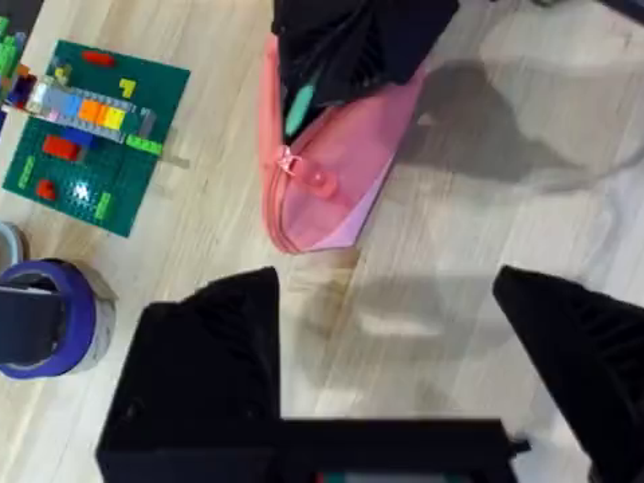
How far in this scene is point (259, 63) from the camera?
420 millimetres

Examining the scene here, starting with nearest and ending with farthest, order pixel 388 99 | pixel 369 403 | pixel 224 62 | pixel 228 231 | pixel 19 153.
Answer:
pixel 388 99 → pixel 369 403 → pixel 228 231 → pixel 224 62 → pixel 19 153

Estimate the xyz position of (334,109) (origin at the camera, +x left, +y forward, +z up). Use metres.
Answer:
(-0.008, 0.313, 0.084)

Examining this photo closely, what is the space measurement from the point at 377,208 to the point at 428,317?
0.09m

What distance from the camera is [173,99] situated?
17.01 inches

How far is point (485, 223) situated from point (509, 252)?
1.02 inches

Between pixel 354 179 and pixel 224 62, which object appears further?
pixel 224 62

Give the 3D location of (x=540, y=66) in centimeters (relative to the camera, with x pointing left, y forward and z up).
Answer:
(-15.5, 36.7, 12.5)

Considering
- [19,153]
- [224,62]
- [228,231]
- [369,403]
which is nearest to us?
[369,403]

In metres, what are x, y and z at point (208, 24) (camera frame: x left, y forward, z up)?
(0.103, 0.437, 0.197)

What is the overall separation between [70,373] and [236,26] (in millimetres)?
340

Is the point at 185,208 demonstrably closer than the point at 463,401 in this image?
No

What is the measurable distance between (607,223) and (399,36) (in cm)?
19.0

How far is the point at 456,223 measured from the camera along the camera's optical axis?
36.2cm

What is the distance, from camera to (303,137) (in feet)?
0.98

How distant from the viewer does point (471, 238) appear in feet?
1.18

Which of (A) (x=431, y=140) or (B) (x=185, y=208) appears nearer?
(A) (x=431, y=140)

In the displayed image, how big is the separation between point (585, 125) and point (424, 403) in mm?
221

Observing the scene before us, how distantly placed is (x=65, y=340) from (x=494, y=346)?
318mm

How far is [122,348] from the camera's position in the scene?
1.338 ft

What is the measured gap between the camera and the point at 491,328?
34.7cm

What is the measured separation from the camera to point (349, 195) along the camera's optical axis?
0.34m

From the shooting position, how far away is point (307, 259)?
15.07 inches
